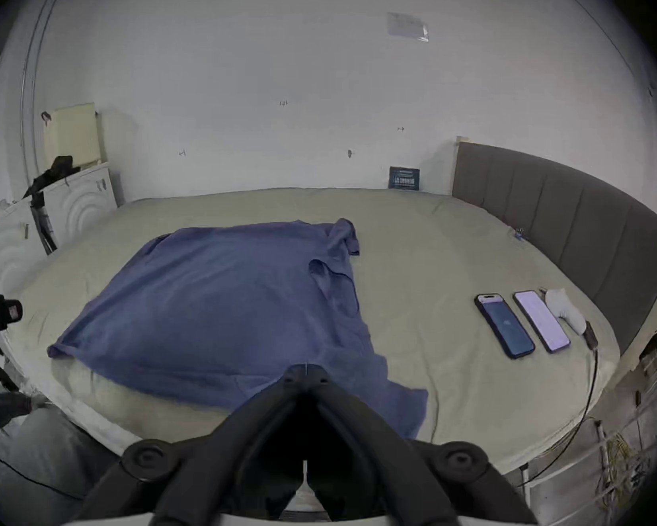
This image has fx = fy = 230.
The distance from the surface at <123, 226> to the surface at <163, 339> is 32 inches.
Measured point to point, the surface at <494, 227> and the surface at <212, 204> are 44 inches apart.
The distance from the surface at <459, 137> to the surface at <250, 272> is 49 inches.
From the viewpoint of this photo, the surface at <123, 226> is 27 inches away.
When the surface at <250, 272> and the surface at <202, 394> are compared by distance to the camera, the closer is the surface at <202, 394>.
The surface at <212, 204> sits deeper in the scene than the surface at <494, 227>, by 11 inches.
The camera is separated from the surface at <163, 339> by 11 inches.
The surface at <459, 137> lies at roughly 39 inches from the camera.
